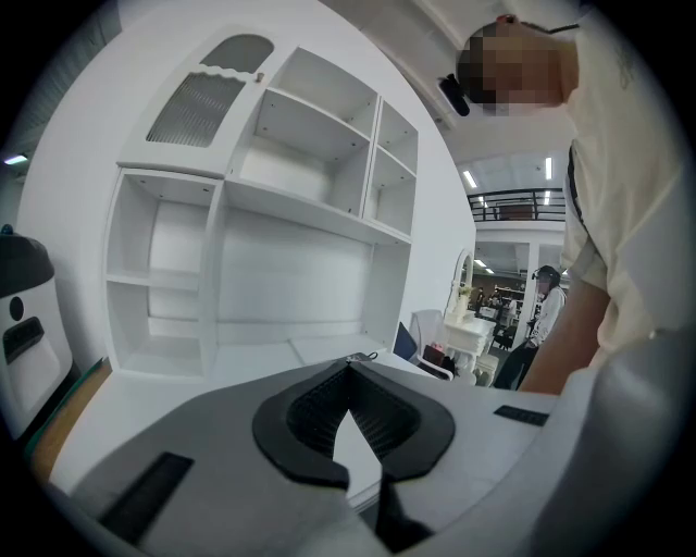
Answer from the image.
Seen from the camera, the spot at pixel (475, 351) lies at a depth of 119.9 cm.
Seen from the camera, the spot at pixel (263, 189) lies at a depth of 34.6 cm.
Seen from the camera, the spot at pixel (216, 360) lies at a depth of 41.2 cm.
Seen from the camera, the spot at pixel (264, 272) lies at a depth of 59.9 cm.
